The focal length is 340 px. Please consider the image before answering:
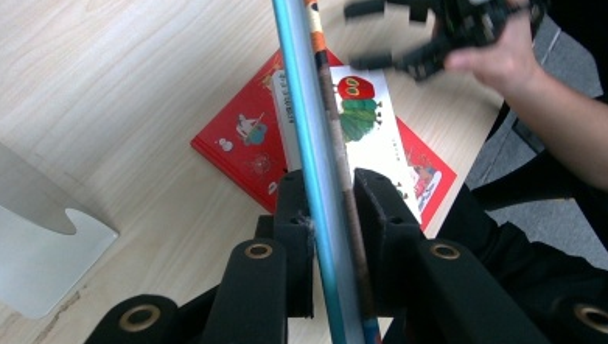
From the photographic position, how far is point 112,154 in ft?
0.96

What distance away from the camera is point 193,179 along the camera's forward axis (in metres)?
0.31

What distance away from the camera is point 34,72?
11.09 inches

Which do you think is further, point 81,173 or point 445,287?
point 81,173

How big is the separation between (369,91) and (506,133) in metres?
1.28

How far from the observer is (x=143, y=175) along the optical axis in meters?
0.30

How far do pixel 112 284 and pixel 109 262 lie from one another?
1.8 centimetres

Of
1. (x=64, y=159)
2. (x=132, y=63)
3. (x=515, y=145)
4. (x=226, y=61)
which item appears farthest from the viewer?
(x=515, y=145)

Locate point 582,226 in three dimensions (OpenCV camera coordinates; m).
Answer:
(1.186, 0.232, 1.432)

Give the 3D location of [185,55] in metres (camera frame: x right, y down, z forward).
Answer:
(-0.114, -0.113, 0.326)

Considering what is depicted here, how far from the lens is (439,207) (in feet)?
1.29

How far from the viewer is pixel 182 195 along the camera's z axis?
1.004 feet

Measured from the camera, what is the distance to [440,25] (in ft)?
1.02

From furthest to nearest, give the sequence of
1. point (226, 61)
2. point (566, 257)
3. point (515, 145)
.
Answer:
point (515, 145) > point (566, 257) > point (226, 61)

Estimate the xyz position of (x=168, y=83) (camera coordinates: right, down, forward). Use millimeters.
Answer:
(-127, -83, 317)

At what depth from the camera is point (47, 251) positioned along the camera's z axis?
26.5 centimetres

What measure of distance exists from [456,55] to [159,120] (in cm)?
27.4

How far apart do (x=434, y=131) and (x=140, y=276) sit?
1.155 ft

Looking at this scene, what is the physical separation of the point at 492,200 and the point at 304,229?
69.3cm

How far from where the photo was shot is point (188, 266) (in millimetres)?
299

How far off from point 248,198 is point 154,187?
0.08 meters

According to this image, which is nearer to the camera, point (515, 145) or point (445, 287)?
point (445, 287)
